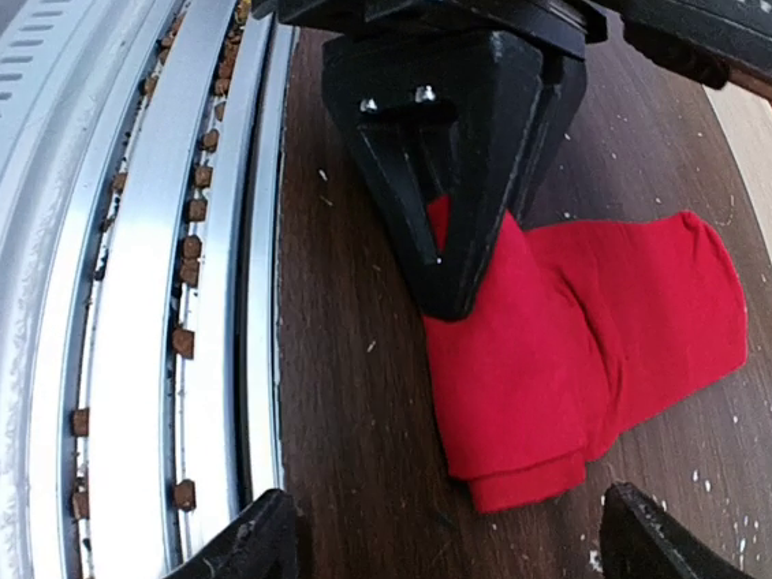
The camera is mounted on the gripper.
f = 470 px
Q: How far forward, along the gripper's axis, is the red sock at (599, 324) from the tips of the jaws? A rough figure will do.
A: 0.08 m
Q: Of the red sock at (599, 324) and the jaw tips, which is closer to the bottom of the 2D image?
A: the jaw tips
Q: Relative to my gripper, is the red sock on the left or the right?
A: right
